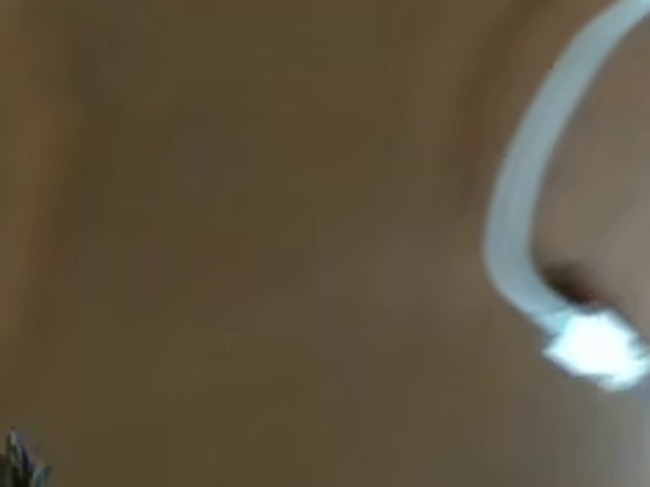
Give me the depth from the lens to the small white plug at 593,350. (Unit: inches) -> 9 inches
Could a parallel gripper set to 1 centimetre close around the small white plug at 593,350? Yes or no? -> No
